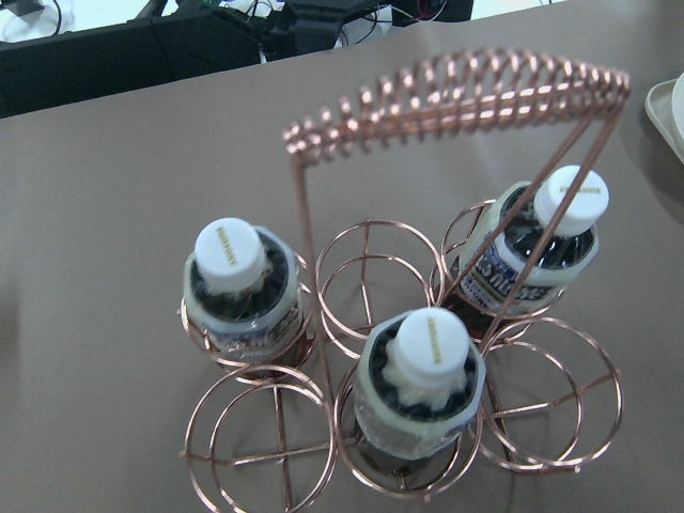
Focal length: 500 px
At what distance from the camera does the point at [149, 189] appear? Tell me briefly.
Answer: The camera is 19.6 inches from the point at [149, 189].
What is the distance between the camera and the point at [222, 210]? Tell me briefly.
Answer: Its depth is about 19.2 inches.
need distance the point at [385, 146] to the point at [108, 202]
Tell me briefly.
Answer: approx 11.2 inches
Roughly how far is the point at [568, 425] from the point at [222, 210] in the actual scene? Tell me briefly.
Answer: Around 14.2 inches, point to point.
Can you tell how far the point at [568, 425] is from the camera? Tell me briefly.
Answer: The camera is 15.8 inches from the point at [568, 425].
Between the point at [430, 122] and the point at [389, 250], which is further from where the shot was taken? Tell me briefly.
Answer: The point at [389, 250] is farther.
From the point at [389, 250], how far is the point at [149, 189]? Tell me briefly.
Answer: My estimate is 9.7 inches.
